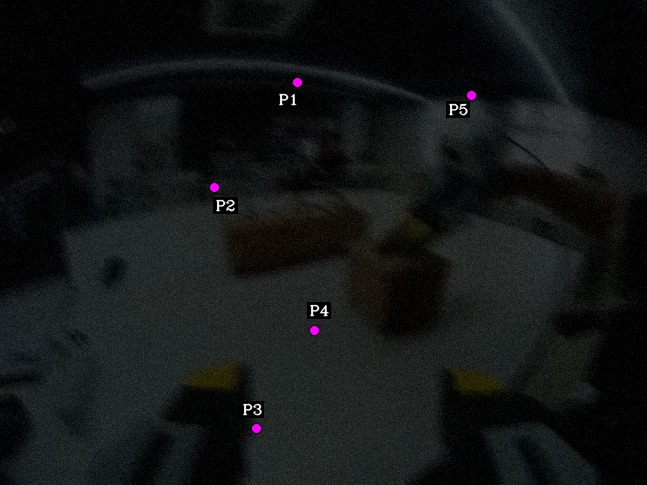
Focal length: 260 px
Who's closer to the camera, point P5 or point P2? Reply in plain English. Between point P5 and point P2, the one that comes first in depth is point P2.
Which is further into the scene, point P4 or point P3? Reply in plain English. Of point P4 and point P3, the camera is farther from point P4.
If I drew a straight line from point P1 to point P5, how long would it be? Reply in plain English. The vector from point P1 to point P5 has a length of 3.49 metres.
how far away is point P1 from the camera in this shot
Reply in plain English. Point P1 sits 4.52 metres from the camera.
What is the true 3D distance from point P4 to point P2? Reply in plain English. Point P4 and point P2 sit about 2.54 metres from each other.
